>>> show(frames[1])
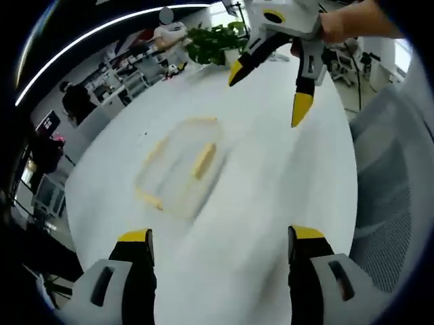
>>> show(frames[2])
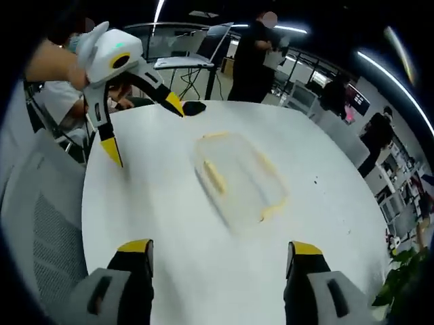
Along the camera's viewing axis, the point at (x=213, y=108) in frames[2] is 20.4 in out.
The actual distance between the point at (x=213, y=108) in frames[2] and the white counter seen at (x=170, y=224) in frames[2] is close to 18.0 in.
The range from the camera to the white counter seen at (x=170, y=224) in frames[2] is 8.5 in.
